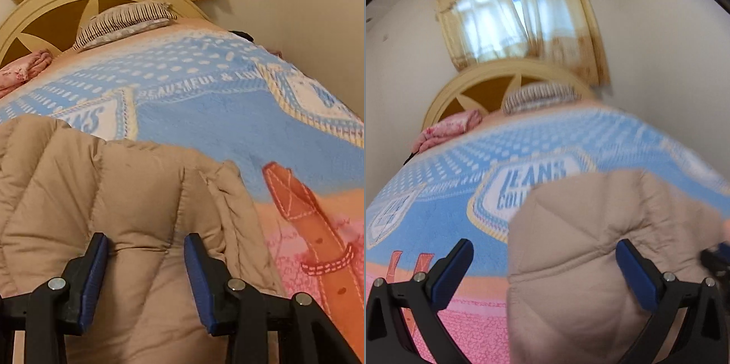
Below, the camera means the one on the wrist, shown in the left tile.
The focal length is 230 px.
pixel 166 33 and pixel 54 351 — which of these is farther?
pixel 166 33

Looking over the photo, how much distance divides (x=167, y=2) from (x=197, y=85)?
4.007ft

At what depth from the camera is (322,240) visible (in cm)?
17.9

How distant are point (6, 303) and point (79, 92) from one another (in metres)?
0.63

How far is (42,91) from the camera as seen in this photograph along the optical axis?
0.70 metres

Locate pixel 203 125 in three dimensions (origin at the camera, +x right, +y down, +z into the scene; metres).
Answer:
(0.034, -0.081, 0.334)

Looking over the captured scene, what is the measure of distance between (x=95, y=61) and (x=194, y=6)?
906 millimetres

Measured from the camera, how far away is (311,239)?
0.18 metres

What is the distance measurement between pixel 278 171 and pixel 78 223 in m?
0.21

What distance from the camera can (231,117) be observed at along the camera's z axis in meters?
0.34

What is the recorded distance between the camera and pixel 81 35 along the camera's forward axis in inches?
42.23

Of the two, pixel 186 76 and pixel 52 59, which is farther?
pixel 52 59

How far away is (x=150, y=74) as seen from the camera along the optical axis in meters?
0.54

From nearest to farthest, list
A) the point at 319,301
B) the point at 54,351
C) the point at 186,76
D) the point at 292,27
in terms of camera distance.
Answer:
the point at 54,351, the point at 319,301, the point at 186,76, the point at 292,27

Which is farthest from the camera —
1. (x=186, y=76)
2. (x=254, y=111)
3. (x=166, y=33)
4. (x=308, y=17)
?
(x=308, y=17)

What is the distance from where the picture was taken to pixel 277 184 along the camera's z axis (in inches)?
9.24

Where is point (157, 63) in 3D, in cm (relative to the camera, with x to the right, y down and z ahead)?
(-5.9, -33.3, 59.3)

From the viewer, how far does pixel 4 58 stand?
1.18 m

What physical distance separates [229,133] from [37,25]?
5.408 ft

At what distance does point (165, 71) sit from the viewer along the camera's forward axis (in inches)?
20.78

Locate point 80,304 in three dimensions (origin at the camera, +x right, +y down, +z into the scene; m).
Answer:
(-0.032, 0.040, 0.063)

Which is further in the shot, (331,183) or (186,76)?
(186,76)

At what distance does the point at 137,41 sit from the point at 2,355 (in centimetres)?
111.5
